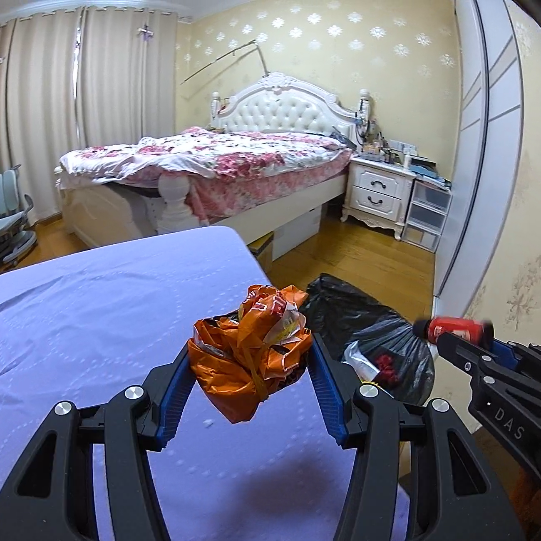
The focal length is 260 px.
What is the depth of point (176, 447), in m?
0.137
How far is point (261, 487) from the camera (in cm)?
11.6
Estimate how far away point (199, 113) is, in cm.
280.9
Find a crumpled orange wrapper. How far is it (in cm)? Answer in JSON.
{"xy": [249, 354], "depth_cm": 9.2}
